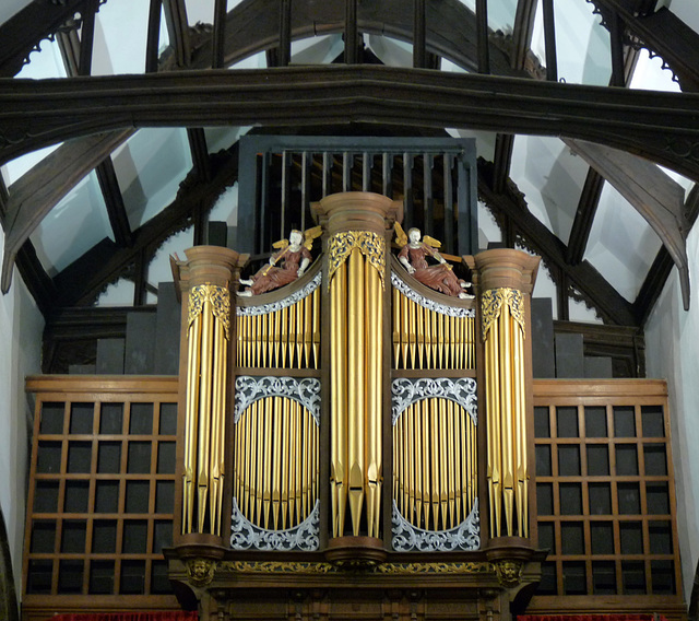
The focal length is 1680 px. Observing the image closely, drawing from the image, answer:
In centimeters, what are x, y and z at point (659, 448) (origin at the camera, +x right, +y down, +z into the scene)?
(303, 135, 1647)

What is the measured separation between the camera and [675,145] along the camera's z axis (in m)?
14.8

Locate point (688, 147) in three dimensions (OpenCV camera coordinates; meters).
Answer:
(2.97, -1.43, 14.73)

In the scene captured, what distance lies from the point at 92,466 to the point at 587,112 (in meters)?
5.78

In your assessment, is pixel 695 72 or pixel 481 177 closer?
pixel 695 72

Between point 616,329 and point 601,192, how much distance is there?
4.96ft

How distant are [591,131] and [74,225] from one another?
627 centimetres

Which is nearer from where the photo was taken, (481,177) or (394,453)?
(394,453)

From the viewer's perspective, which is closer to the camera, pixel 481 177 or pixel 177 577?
pixel 177 577

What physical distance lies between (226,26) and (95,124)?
3.33 meters

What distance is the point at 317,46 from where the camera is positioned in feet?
63.4

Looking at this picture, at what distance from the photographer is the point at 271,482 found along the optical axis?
15055 mm

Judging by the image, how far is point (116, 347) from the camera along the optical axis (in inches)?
664

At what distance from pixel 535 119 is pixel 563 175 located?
139 inches

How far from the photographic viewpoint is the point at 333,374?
15.2 meters

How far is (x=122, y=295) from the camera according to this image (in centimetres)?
1883

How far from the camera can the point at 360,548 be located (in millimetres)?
14523

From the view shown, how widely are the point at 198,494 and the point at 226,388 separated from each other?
3.53 feet

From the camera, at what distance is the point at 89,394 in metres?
16.4

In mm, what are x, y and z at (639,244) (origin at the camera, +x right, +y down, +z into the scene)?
(3063, -698, 17766)

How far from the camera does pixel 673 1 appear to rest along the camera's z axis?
15.1 metres
